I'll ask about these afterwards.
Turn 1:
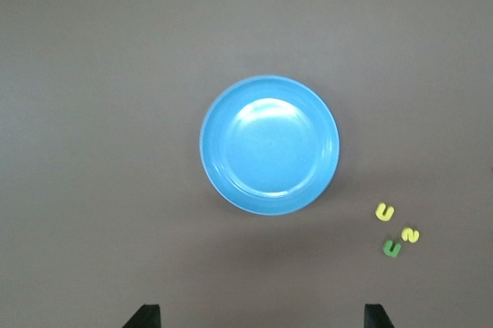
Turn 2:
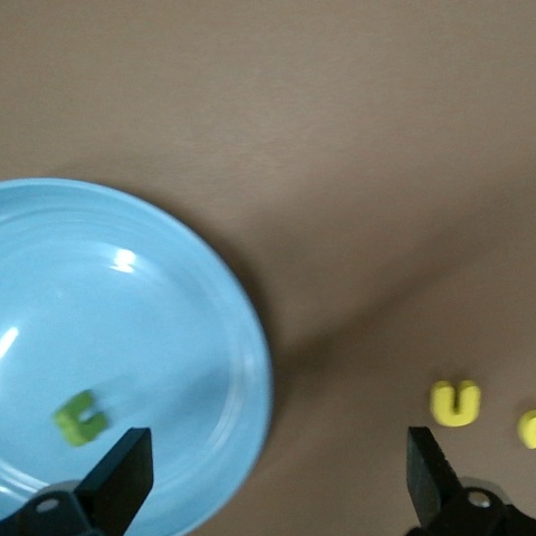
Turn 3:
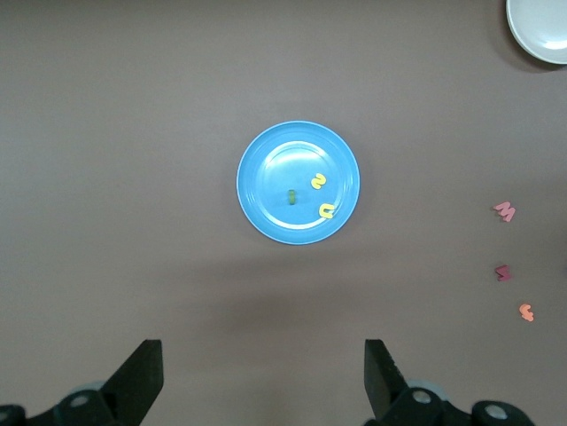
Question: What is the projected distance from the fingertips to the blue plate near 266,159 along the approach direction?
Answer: 41.2 cm

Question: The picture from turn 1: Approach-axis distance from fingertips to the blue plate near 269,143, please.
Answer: 35.5 cm

